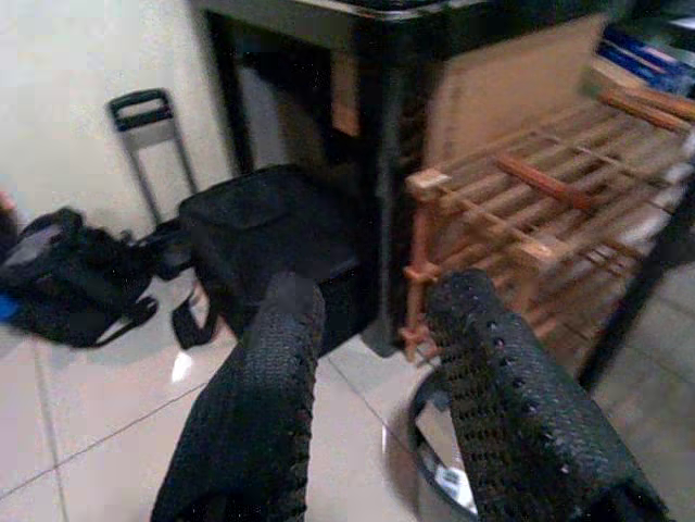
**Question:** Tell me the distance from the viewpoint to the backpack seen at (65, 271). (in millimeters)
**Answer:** Approx. 894 mm

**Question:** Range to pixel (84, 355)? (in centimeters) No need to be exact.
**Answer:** Approx. 103 cm

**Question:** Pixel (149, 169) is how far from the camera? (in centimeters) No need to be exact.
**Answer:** Approx. 120 cm

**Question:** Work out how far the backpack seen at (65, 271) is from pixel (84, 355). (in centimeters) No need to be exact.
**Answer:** Approx. 24 cm

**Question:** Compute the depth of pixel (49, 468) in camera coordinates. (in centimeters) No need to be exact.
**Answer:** Approx. 84 cm

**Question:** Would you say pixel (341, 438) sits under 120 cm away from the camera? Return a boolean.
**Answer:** True

